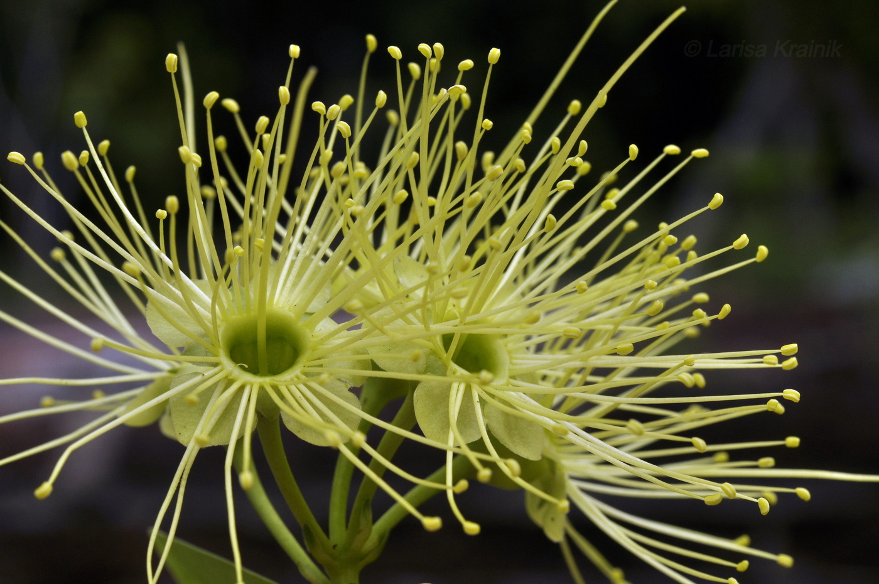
<question>Please determine how far apart the pale green petal near (545, 507) and the green disc in flower center near (266, 350) are. In centimeters, please. No need to be exact. Reply in plain English.</question>
<answer>Just about 3 centimetres.</answer>
